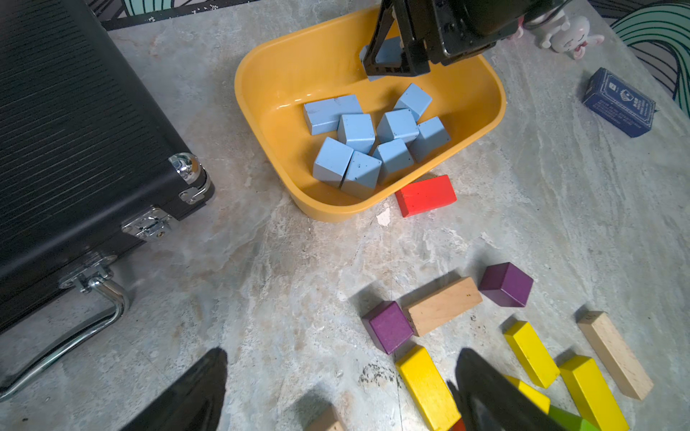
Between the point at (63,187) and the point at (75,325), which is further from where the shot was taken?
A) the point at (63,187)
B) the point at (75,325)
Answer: B
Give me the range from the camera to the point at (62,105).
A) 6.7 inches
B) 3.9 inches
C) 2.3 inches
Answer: A
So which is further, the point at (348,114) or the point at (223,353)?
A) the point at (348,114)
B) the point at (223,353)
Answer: A
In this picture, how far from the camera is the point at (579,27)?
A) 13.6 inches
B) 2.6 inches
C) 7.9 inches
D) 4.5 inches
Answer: A
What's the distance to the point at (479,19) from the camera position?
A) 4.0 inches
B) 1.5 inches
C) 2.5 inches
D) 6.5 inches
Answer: D
